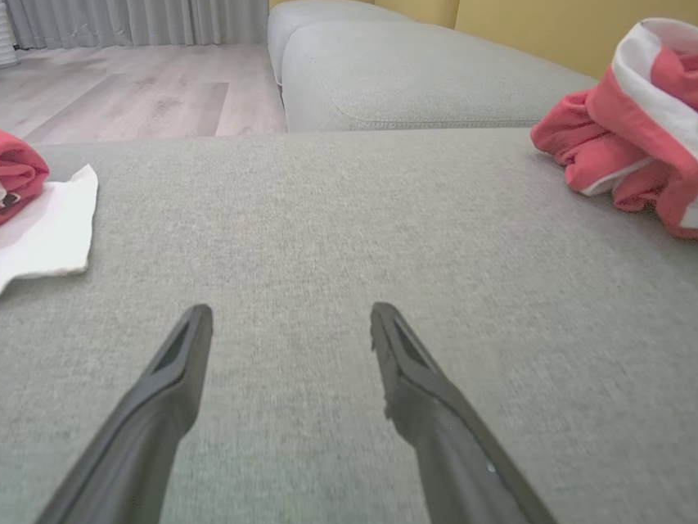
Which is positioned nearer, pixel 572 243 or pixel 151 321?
pixel 151 321

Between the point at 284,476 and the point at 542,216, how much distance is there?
0.714ft

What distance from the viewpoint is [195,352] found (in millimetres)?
86

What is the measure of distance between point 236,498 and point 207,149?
294 millimetres

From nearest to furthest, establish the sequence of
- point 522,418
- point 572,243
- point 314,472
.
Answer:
point 314,472
point 522,418
point 572,243

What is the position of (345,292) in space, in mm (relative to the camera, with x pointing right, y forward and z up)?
(-2, 196, -15)

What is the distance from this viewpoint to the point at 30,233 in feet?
0.70

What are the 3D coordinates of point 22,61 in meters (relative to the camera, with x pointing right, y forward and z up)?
(-2.256, 2.493, 1.412)

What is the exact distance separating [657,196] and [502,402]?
177 millimetres

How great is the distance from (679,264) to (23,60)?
367.4 cm

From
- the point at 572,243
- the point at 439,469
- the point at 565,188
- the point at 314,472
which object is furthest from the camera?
the point at 565,188

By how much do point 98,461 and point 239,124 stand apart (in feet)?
5.45

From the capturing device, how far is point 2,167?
0.688ft

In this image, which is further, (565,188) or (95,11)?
(95,11)

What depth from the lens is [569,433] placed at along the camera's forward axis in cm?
15.3

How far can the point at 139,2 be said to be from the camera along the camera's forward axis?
290.2 centimetres

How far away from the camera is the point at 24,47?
2.83 metres

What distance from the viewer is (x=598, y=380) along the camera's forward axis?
0.565ft

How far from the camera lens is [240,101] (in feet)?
6.02

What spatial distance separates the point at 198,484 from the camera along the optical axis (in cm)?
12.2

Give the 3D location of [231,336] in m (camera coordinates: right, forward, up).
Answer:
(-0.051, 0.168, -0.032)

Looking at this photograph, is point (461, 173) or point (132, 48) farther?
point (132, 48)
